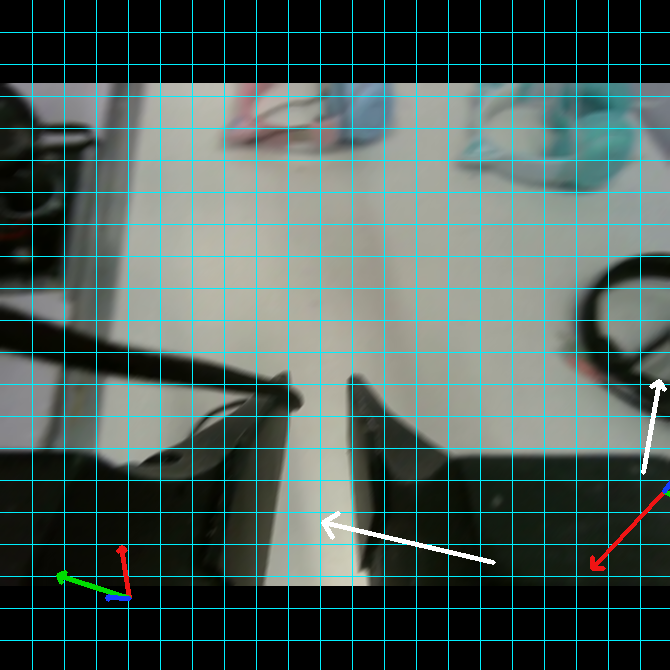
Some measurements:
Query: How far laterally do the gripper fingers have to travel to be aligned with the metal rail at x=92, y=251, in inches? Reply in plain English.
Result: 10.4 inches to the left, roughly.
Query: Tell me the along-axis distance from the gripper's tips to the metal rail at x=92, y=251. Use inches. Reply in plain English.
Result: That'd be 11.0 inches.
